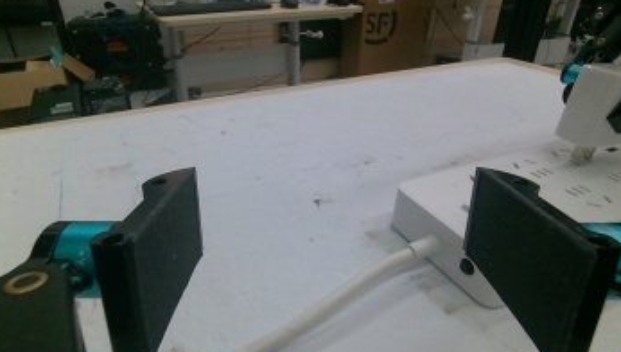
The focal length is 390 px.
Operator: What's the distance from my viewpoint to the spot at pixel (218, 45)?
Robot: 227.2 centimetres
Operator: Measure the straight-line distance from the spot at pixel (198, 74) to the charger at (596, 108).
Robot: 185.1 centimetres
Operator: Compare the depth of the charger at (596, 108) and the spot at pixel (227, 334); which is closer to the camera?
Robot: the spot at pixel (227, 334)
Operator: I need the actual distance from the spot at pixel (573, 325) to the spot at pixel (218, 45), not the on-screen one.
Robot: 240.9 centimetres
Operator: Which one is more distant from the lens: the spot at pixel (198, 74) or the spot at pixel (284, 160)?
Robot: the spot at pixel (198, 74)
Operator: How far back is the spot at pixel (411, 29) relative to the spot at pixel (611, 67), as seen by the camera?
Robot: 246.1 centimetres
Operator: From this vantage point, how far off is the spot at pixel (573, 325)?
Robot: 7.1 centimetres
